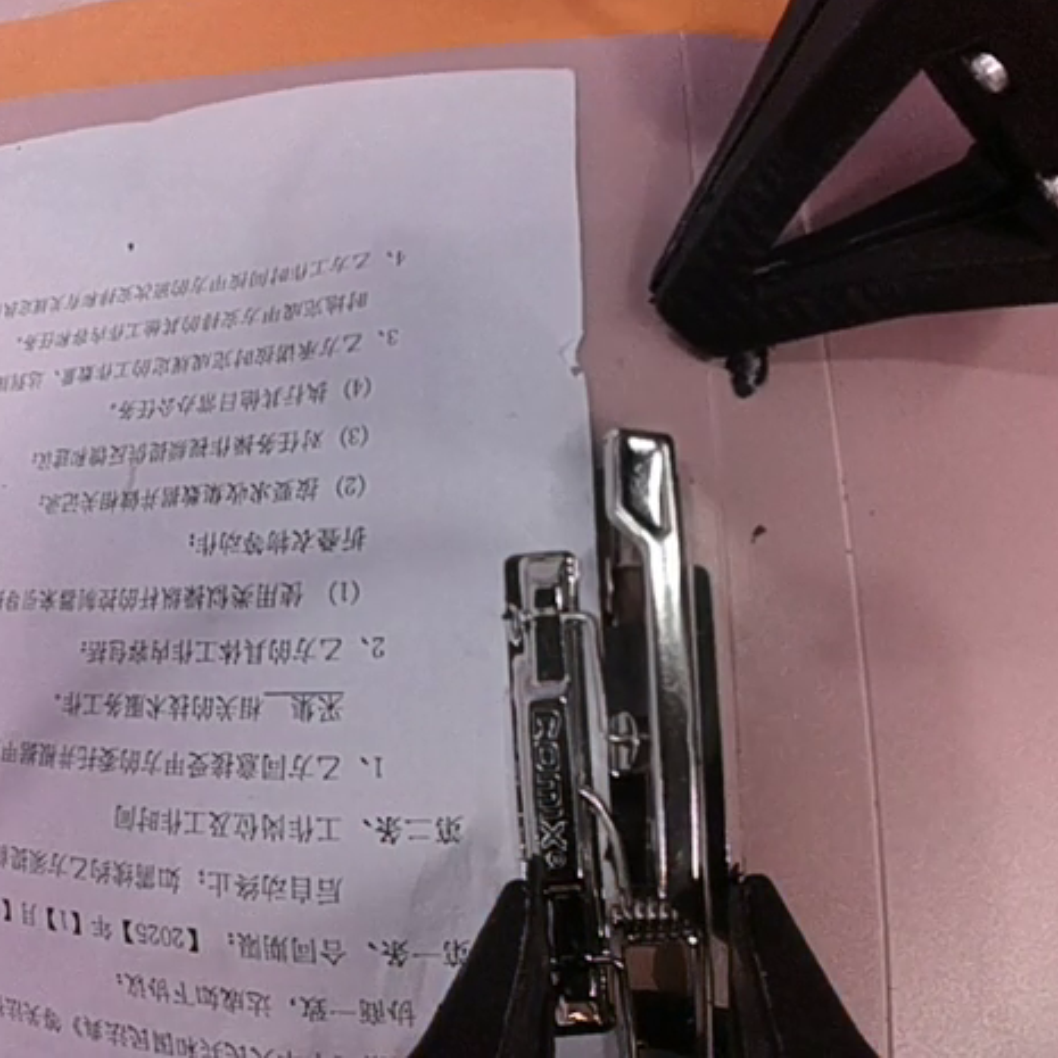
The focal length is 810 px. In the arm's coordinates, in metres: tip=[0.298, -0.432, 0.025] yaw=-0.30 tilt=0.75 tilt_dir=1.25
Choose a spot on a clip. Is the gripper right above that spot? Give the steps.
Clip: pixel (638, 922)
Where the gripper would land: (635, 911)
Offset right in the picture ≈ 0.000 m
Offset up in the picture ≈ -0.001 m
Picture right, in the arm's axes = (cos(yaw), sin(yaw)) = (cos(-0.30), sin(-0.30)) = (0.955, -0.296)
Picture up, in the arm's axes = (-sin(yaw), cos(yaw)) = (0.296, 0.955)
Move = offset right × picture right + offset up × picture up = 0.000 × (0.955, -0.296) + (-0.001) × (0.296, 0.955) = (0.000, -0.001) m
Goal = tip + move = (0.298, -0.432) + (0.000, -0.001) = (0.298, -0.433) m
Distance to move = √(0.000² + (-0.001)²) = 0.001 m
Lined up (within 0.02 m)? 0.001 < 0.02, so yes
